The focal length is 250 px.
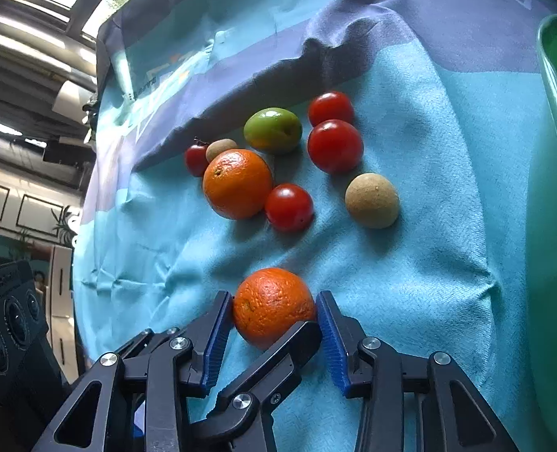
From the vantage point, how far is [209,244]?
7.08 inches

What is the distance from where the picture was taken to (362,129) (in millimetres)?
134

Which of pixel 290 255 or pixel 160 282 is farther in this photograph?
pixel 160 282

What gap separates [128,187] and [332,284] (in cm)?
24.5

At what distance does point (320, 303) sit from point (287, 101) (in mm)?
143

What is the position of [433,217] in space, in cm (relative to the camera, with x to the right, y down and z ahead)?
(6.4, -0.4, 8.7)

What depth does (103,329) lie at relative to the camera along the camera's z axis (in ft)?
0.863

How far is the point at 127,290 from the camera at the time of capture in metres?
0.205

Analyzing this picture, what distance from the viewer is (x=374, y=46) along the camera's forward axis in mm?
114

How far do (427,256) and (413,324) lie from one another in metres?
0.030

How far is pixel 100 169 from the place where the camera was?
0.369 metres

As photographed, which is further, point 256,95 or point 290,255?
point 256,95

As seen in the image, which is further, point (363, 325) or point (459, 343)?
point (363, 325)

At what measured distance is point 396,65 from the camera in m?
0.101

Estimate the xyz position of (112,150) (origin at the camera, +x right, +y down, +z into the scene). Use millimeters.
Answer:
(-320, -150, 381)

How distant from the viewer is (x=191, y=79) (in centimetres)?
28.7

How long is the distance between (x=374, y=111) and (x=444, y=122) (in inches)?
2.10

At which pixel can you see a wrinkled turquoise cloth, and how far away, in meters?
(415, 279), 0.097 meters
